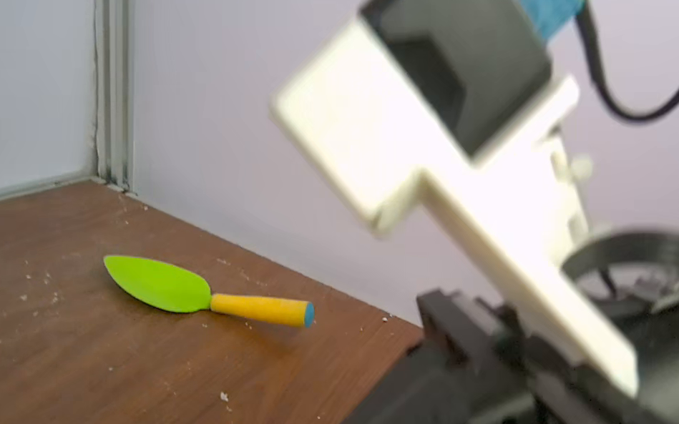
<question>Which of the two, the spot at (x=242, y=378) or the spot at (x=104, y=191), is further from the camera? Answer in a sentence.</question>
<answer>The spot at (x=104, y=191) is more distant.</answer>
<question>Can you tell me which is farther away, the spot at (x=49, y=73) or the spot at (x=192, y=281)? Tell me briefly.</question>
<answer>The spot at (x=49, y=73), I'd say.</answer>
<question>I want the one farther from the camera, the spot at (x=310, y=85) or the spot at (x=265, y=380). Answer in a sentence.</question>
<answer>The spot at (x=265, y=380) is the more distant one.</answer>
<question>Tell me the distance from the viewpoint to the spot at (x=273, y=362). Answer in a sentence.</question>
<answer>It's about 46.1 centimetres away.</answer>
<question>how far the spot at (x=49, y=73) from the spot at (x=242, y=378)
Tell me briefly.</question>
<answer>roughly 45.3 centimetres</answer>
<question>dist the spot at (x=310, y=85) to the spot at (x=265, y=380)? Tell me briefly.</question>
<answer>Around 39.4 centimetres, point to point.</answer>
